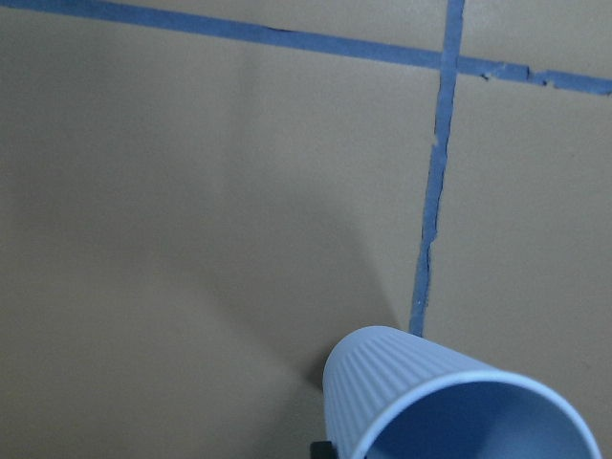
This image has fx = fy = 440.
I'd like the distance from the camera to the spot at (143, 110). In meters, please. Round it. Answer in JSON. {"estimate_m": 0.24}
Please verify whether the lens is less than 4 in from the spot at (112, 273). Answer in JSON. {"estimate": false}
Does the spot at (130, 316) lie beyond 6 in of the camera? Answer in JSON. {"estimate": true}
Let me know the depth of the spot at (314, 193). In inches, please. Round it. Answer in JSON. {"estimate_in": 10}
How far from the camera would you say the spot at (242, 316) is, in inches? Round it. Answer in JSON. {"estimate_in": 10}
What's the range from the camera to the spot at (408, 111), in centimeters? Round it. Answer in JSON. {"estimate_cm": 25}
